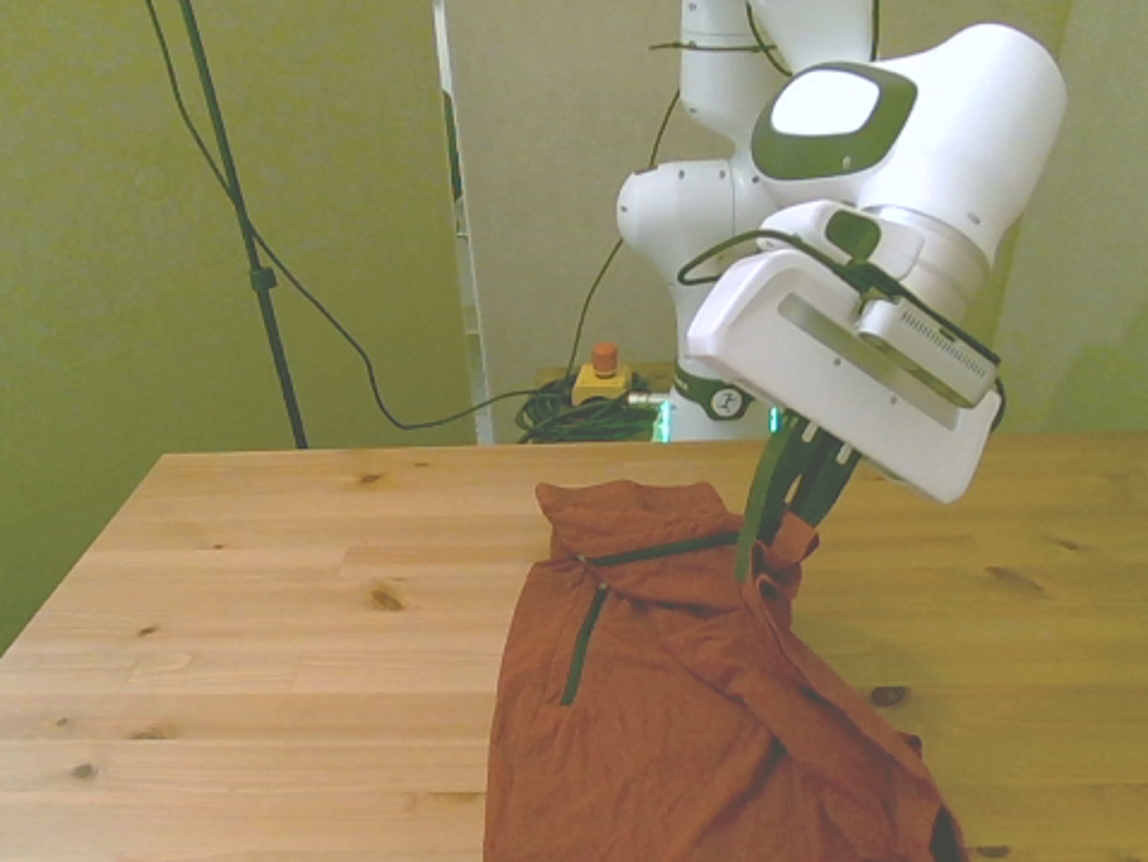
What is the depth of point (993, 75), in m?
0.517
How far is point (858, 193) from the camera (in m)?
0.555
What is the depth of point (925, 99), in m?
0.535
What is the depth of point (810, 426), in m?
0.539
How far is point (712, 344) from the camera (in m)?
0.508
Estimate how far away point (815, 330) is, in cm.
52.6
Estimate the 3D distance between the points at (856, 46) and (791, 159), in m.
0.203
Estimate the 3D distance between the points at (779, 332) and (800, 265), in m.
0.037
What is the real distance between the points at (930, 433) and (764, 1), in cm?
37.0
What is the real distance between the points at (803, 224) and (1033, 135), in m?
0.144
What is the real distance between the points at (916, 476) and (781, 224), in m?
0.169
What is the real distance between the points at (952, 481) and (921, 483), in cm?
2.0
